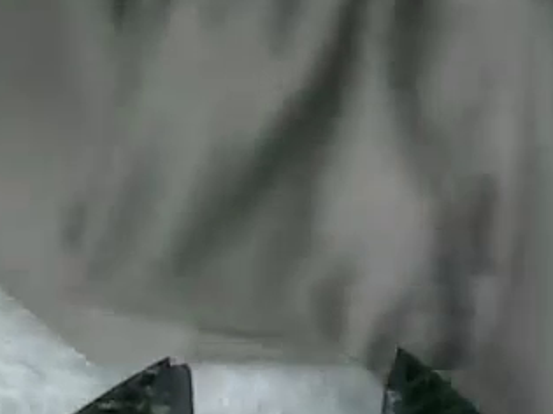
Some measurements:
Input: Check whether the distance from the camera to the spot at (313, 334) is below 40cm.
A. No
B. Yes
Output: B. Yes
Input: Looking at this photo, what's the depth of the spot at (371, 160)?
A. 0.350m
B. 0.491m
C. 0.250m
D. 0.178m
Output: D. 0.178m
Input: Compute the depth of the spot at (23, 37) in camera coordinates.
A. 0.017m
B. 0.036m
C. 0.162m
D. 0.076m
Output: C. 0.162m
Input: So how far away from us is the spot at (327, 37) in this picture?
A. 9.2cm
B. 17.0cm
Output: B. 17.0cm
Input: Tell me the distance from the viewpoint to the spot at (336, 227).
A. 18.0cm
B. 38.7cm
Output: A. 18.0cm
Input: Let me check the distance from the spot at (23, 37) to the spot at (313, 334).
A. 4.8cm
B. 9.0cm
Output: B. 9.0cm
